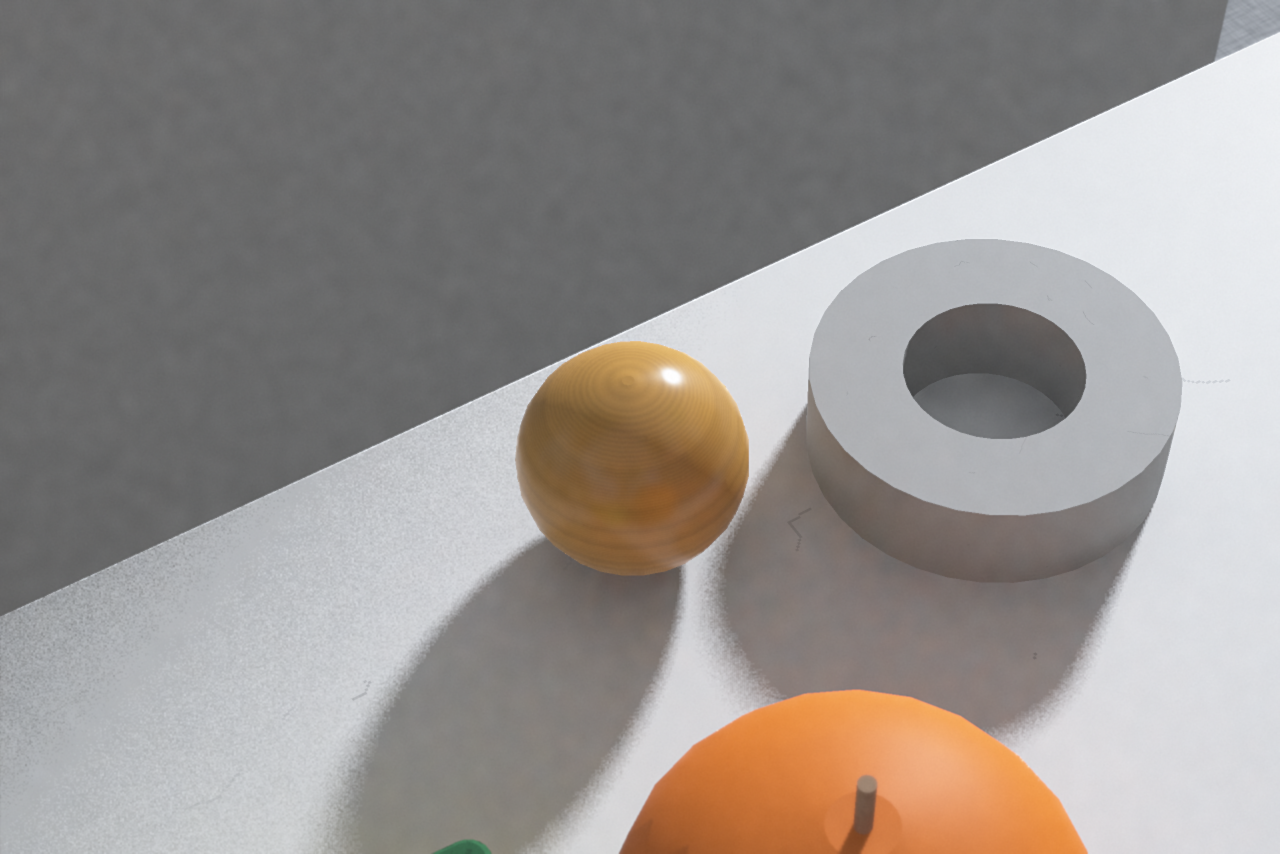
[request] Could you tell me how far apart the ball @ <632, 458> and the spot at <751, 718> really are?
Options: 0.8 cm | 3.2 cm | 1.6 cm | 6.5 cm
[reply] 6.5 cm
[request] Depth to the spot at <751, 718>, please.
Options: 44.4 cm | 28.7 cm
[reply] 28.7 cm
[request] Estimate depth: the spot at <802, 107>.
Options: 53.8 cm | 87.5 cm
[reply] 87.5 cm
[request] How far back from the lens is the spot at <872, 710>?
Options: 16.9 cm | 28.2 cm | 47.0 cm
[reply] 28.2 cm
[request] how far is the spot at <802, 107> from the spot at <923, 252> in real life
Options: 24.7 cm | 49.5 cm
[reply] 49.5 cm
